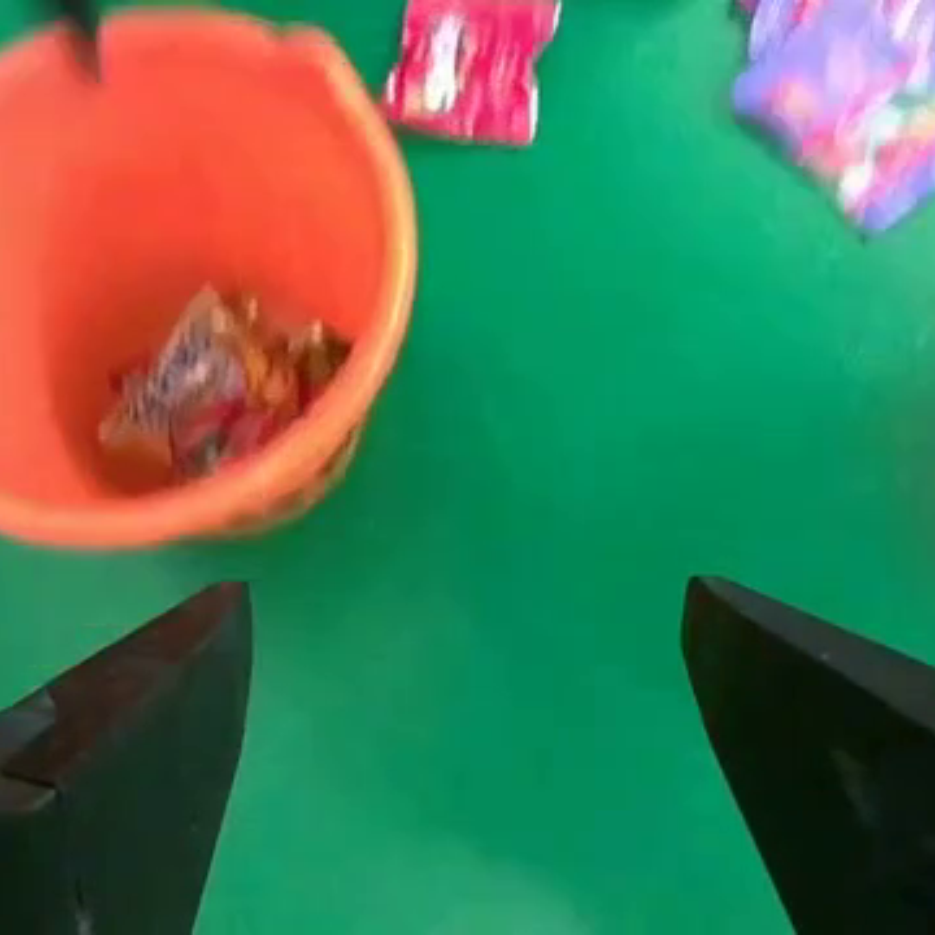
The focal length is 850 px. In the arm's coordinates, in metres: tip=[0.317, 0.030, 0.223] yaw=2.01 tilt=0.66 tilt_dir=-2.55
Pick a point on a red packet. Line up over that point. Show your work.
Red packet: at (466, 74)
Spot straight below the gripper: (494, 690)
Gap right in the image ≈ -0.006 m
Gap up in the image ≈ 0.280 m
Image right, in the arm's axes = (cos(yaw), sin(yaw)) = (cos(2.01), sin(2.01)) = (-0.425, 0.905)
Image up, in the arm's axes = (-sin(yaw), cos(yaw)) = (-0.905, -0.425)
Move = gap right * image right + gap up * image up = -0.006 * (-0.425, 0.905) + 0.280 * (-0.905, -0.425) = (-0.251, -0.124) m
New position = tip + move = (0.317, 0.030) + (-0.251, -0.124) = (0.066, -0.094) m
Length of the move = sqrt((-0.251)^2 + (-0.124)^2) = 0.280 m
Lined up before moving (within 0.02 m)? 0.280 >= 0.02, so no
